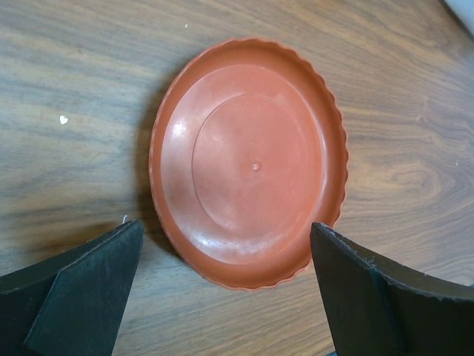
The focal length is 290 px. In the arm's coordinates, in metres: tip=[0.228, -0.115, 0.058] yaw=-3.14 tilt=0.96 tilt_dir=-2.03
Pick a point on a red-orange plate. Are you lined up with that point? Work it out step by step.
Red-orange plate: pixel (249, 152)
Going straight down, the gripper lands at: (187, 216)
Gap right in the image ≈ 0.048 m
Gap up in the image ≈ 0.045 m
Image right, in the arm's axes = (cos(yaw), sin(yaw)) = (cos(-3.14), sin(-3.14)) = (-1.000, -0.002)
Image up, in the arm's axes = (-sin(yaw), cos(yaw)) = (0.002, -1.000)
Move = gap right * image right + gap up * image up = 0.048 * (-1.000, -0.002) + 0.045 * (0.002, -1.000) = (-0.048, -0.045) m
Goal = tip + move = (0.228, -0.115) + (-0.048, -0.045) = (0.180, -0.160) m
Length of the move = sqrt((-0.048)^2 + (-0.045)^2) = 0.066 m
Lined up (within 0.02 m)? 0.066 >= 0.02, so no
